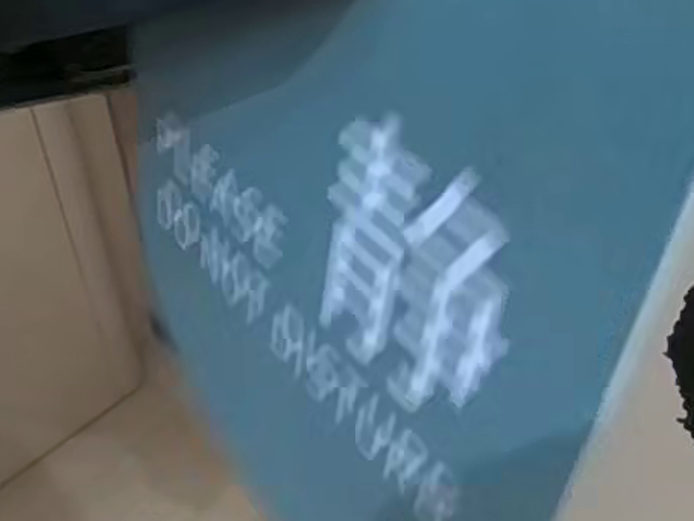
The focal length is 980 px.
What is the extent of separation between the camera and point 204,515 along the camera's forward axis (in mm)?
1034

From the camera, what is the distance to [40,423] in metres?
1.10

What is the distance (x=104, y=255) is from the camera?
1093mm

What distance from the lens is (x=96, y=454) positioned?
110.9cm

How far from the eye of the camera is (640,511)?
2.189 feet
